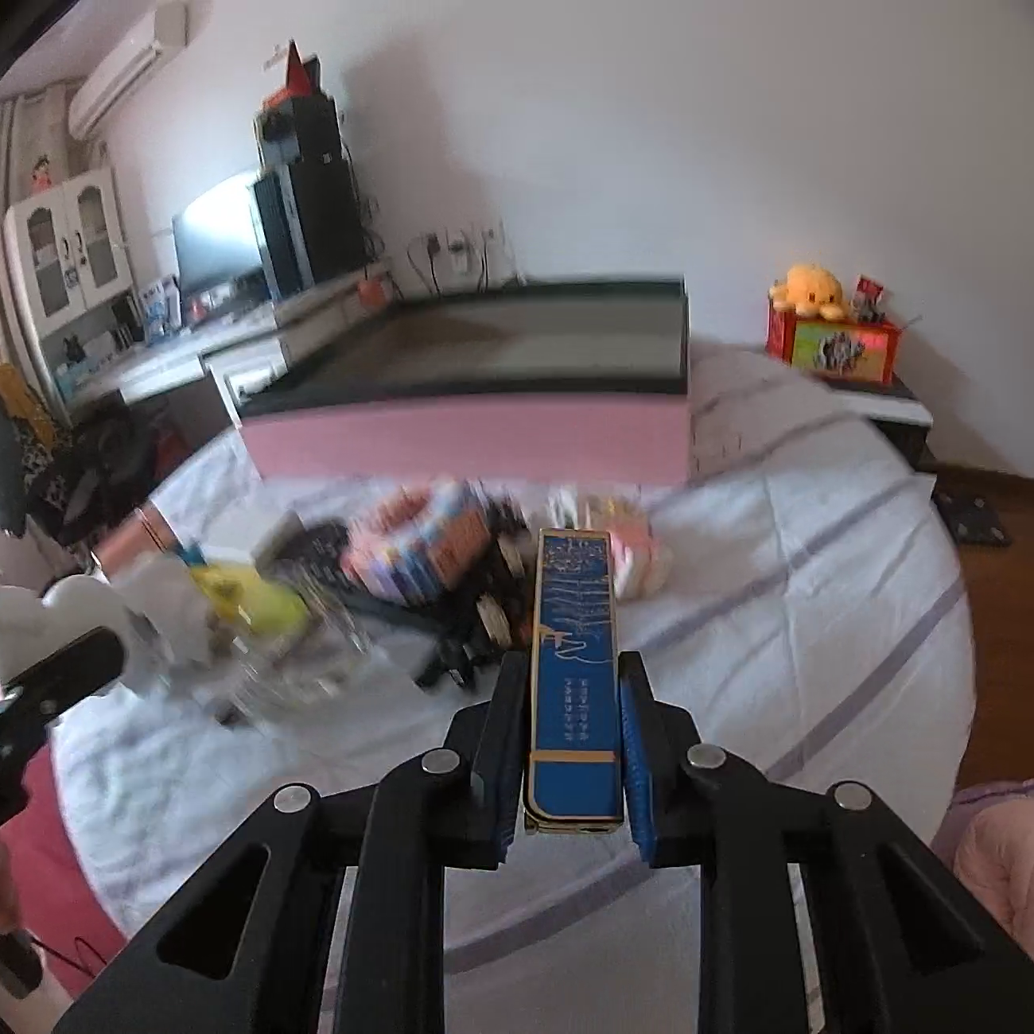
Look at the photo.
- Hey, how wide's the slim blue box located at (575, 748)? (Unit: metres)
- 0.018 m
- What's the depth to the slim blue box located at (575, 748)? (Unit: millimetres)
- 89 mm
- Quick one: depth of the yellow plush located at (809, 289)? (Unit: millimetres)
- 920 mm
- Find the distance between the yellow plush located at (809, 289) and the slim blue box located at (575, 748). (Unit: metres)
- 1.181 m
